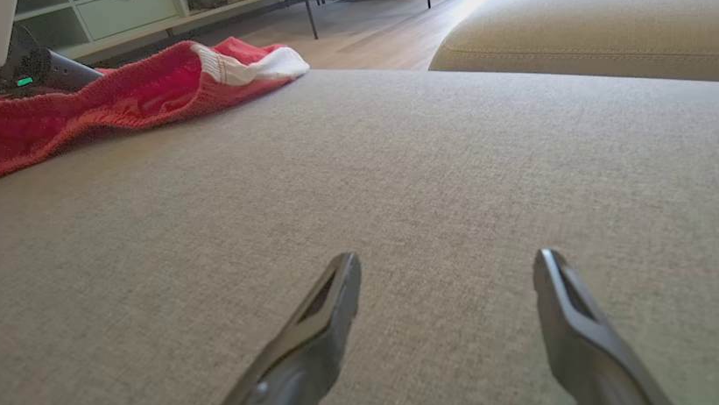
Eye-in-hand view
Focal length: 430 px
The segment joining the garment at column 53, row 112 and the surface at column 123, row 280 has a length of 7.3 in.
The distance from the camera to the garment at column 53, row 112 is 11.7 in.
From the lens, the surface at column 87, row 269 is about 7.0 in away.
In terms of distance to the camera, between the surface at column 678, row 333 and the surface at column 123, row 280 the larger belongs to the surface at column 123, row 280.
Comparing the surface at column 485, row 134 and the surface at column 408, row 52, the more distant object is the surface at column 408, row 52.
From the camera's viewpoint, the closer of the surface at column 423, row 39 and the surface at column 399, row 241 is the surface at column 399, row 241.
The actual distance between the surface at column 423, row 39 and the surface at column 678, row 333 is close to 78.9 in.
